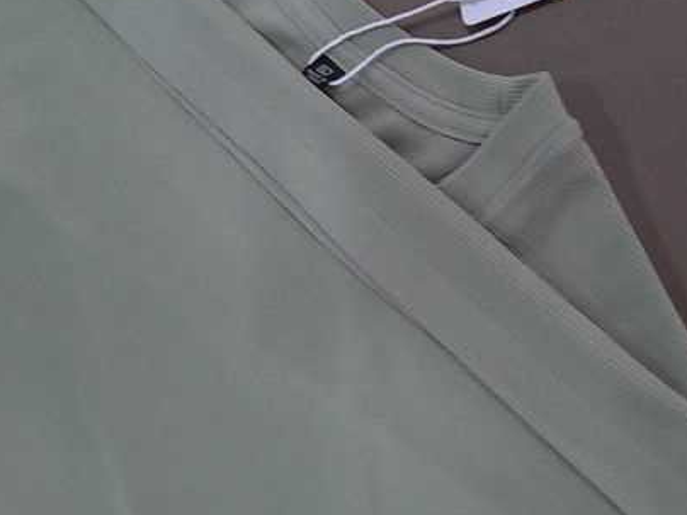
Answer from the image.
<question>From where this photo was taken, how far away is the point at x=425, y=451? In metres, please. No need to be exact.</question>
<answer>0.31 m, roughly.</answer>
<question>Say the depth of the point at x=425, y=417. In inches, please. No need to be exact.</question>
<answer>Roughly 12 in.</answer>
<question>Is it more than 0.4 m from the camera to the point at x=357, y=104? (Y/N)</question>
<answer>N</answer>
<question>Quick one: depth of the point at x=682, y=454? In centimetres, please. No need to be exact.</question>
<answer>I'd say 26 cm.</answer>
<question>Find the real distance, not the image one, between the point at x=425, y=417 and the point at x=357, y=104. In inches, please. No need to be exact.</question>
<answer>About 5 in.</answer>
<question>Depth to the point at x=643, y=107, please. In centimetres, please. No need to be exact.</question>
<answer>The depth is 27 cm.</answer>
